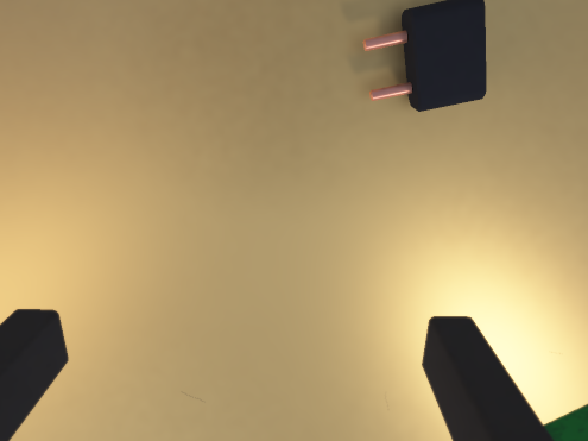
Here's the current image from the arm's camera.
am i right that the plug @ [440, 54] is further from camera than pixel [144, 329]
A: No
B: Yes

A

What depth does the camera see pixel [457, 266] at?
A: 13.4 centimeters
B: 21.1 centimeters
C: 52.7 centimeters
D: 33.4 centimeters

B

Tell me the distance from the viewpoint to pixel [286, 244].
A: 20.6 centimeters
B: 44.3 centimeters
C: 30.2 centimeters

A

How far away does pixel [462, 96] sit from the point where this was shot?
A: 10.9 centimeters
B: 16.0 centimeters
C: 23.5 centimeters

B

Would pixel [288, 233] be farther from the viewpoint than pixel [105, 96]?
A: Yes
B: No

A

